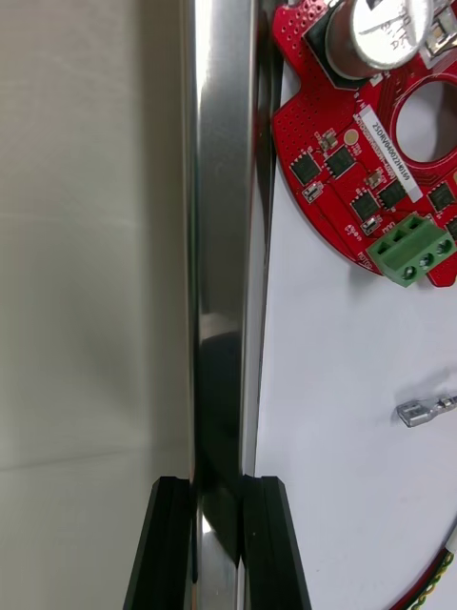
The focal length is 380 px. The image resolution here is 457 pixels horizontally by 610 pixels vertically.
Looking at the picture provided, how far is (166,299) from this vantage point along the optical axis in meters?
0.106

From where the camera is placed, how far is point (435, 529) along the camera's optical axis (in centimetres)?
17.1

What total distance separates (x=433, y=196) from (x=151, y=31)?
0.296 feet

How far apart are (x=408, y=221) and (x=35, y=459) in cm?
13.4

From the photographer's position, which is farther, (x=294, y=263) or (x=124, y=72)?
(x=294, y=263)

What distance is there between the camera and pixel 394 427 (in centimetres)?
14.4

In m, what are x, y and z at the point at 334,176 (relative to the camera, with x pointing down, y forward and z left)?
(-0.036, 0.105, -0.032)

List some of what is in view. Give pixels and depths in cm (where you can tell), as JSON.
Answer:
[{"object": "round red circuit board", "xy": [376, 143], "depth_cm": 10.4}, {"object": "metal tray", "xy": [220, 238]}]

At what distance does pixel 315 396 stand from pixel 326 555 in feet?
0.263

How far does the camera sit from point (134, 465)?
119mm

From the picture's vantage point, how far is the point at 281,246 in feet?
0.360

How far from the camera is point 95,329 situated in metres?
0.104

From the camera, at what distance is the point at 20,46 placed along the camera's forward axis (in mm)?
80

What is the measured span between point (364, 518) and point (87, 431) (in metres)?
0.122

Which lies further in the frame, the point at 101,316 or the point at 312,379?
the point at 312,379

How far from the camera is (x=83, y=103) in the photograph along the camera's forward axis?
3.38 inches

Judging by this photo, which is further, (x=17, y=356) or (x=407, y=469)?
(x=407, y=469)

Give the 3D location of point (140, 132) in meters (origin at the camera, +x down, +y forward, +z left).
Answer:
(-0.042, 0.091, 0.019)
